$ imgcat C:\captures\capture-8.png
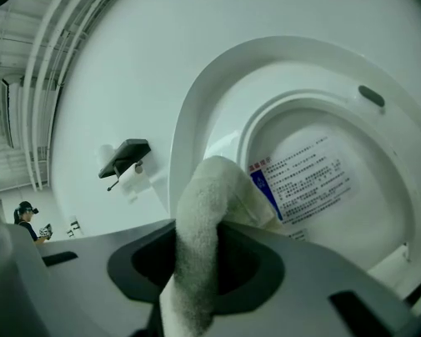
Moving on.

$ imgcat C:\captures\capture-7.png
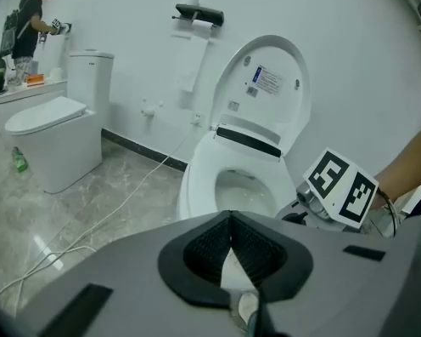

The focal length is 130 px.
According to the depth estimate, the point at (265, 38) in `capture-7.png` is 36 cm from the camera.
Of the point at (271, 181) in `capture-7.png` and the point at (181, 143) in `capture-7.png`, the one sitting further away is the point at (181, 143) in `capture-7.png`.
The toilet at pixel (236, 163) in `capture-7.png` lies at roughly 46 cm from the camera.
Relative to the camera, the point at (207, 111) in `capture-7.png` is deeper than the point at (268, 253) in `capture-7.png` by 68 cm.
